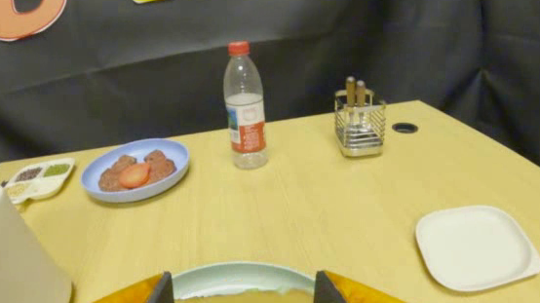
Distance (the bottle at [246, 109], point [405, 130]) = 35.9 cm
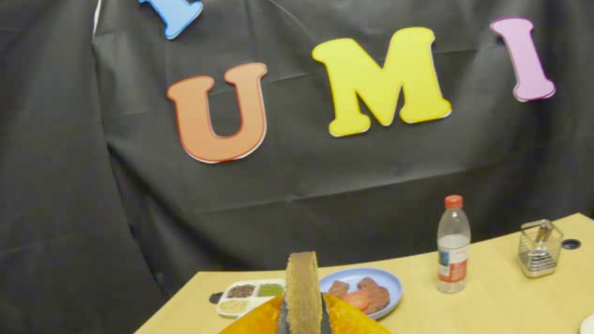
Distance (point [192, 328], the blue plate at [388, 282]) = 44.0 cm
